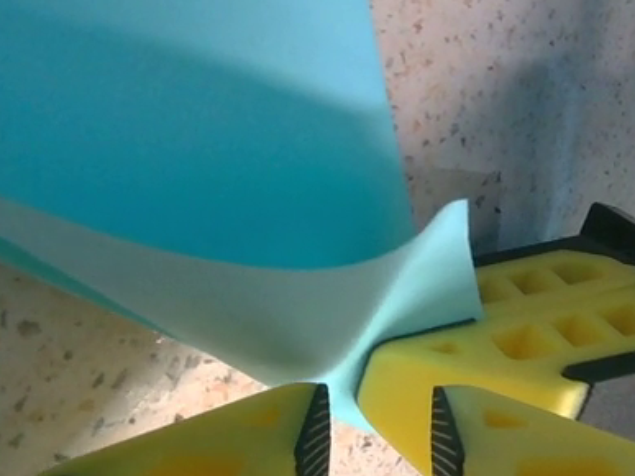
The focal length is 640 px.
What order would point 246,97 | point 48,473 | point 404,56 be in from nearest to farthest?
point 48,473, point 246,97, point 404,56

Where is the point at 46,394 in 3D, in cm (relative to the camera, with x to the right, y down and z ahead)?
(-3.5, 2.0, 8.9)

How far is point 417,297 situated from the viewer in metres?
0.120

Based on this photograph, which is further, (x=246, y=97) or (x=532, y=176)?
(x=532, y=176)

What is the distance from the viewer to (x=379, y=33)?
11.4 centimetres

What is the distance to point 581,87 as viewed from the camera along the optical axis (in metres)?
0.191

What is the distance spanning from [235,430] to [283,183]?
44mm

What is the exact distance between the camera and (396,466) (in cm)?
17.0

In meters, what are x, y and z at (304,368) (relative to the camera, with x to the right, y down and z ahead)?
(-0.002, 0.023, 0.115)

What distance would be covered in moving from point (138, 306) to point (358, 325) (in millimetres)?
42

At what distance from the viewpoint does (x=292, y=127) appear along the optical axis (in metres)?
0.106

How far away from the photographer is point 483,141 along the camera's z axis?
155 mm

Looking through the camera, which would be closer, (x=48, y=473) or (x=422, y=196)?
(x=48, y=473)

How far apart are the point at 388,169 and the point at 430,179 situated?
0.060 ft

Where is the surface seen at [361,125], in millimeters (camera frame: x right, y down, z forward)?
(8, -21, 118)

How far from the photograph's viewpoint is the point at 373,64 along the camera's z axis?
11.5 cm

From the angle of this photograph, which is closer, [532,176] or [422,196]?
[422,196]

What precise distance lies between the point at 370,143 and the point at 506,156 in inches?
2.38

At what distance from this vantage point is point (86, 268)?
0.281 ft

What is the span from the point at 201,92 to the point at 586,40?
142mm

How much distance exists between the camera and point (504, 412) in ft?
0.260

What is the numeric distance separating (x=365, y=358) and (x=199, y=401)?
32 mm

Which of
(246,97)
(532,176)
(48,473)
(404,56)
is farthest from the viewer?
(532,176)
